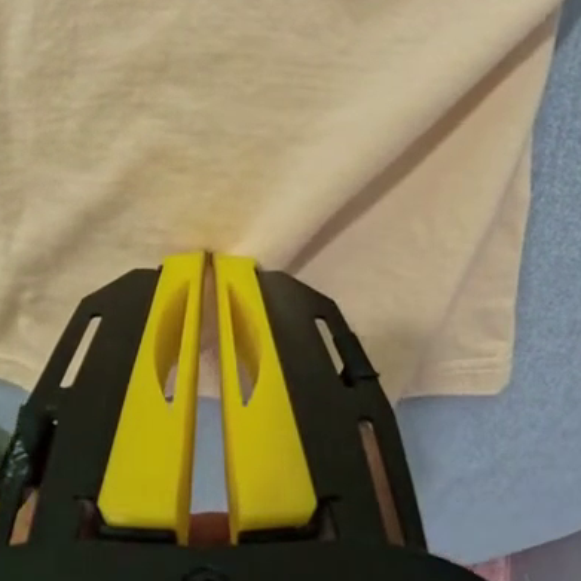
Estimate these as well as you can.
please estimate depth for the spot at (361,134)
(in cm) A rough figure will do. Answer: 18 cm
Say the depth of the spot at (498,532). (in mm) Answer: 378 mm
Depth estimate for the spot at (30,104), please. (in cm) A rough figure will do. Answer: 17 cm
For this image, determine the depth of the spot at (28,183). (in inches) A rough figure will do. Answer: 8 in
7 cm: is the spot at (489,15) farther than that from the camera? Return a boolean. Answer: true
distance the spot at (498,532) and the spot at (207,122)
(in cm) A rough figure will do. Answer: 47 cm
